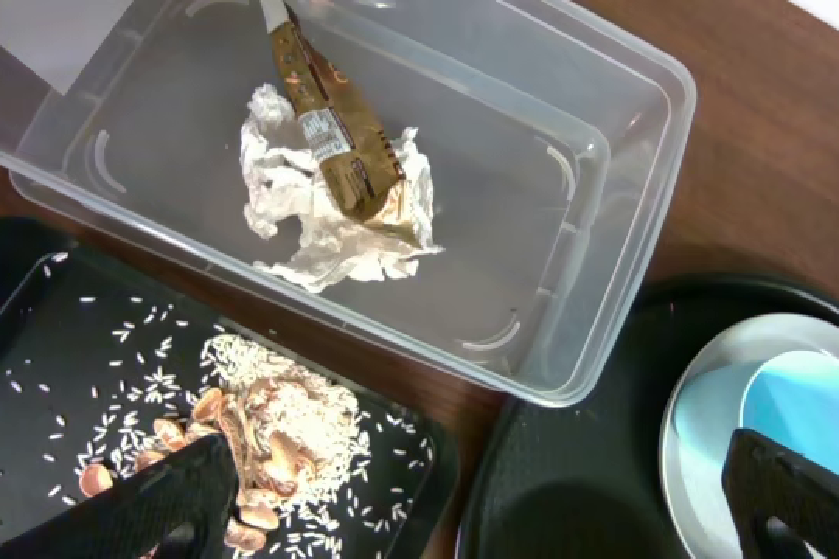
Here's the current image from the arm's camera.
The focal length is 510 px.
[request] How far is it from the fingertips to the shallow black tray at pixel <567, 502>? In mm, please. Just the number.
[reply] 241
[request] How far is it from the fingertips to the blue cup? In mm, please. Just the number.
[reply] 258
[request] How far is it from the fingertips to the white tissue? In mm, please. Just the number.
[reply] 189
